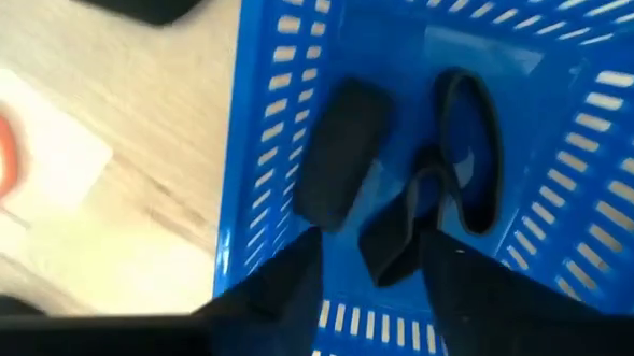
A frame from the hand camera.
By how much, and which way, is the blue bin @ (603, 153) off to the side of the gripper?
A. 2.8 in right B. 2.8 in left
A
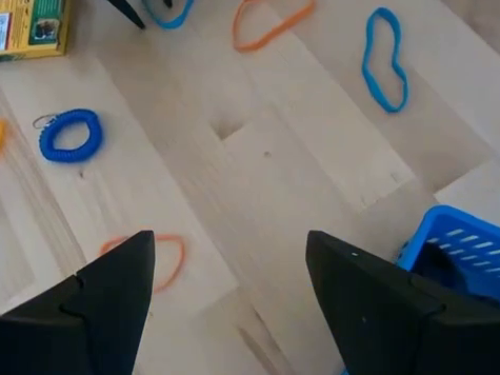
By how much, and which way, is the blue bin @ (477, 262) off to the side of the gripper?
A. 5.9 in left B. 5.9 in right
B
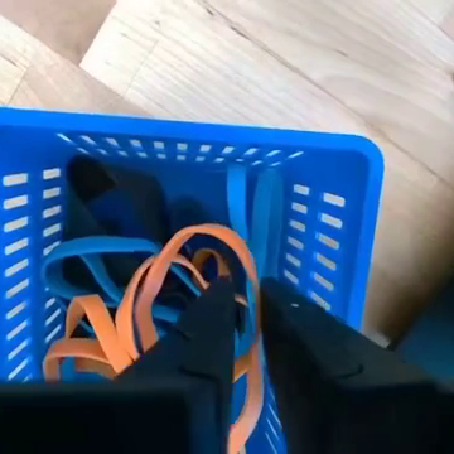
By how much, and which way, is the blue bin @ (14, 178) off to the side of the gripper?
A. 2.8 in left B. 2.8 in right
A
